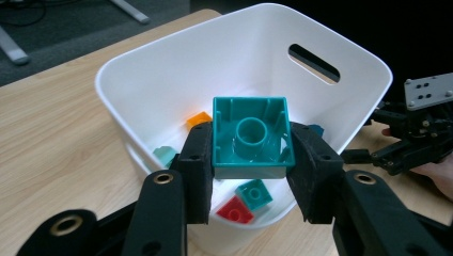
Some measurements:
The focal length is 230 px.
the teal square plastic building brick seen at x=252, y=192 - width - 3.1 cm.
